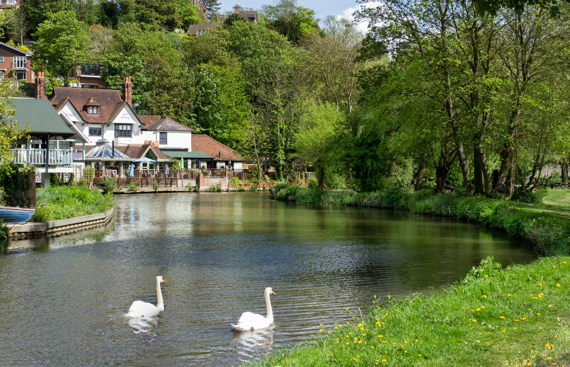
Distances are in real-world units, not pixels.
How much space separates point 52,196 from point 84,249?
29.0 ft

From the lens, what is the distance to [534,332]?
7273mm

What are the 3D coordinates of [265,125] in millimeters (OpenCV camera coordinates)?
(-2836, -8442, 69875)

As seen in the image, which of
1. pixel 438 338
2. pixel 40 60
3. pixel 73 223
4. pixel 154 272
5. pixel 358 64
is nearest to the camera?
pixel 438 338

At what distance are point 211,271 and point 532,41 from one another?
2433cm

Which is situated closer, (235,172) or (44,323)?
(44,323)

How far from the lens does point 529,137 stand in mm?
29406

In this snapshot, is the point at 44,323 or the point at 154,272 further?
the point at 154,272

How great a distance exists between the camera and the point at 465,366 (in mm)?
6344

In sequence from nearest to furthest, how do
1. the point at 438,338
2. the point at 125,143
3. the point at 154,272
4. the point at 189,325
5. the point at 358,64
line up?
the point at 438,338, the point at 189,325, the point at 154,272, the point at 358,64, the point at 125,143

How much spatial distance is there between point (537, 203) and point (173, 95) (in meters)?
57.7

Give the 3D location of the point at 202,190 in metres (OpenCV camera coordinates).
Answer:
(-10.51, 0.93, 61.00)

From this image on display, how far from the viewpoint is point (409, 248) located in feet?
63.4

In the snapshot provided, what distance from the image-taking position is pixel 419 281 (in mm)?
13508

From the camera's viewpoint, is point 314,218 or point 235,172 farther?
point 235,172

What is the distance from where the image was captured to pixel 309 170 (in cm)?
7031

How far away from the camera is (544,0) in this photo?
1249cm

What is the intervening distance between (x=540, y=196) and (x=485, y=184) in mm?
6211

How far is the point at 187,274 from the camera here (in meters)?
14.9

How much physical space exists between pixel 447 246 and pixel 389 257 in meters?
3.35

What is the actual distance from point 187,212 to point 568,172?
51.9 m

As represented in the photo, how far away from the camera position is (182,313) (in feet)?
35.9

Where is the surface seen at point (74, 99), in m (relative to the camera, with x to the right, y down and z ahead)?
(-28.06, -11.18, 64.19)
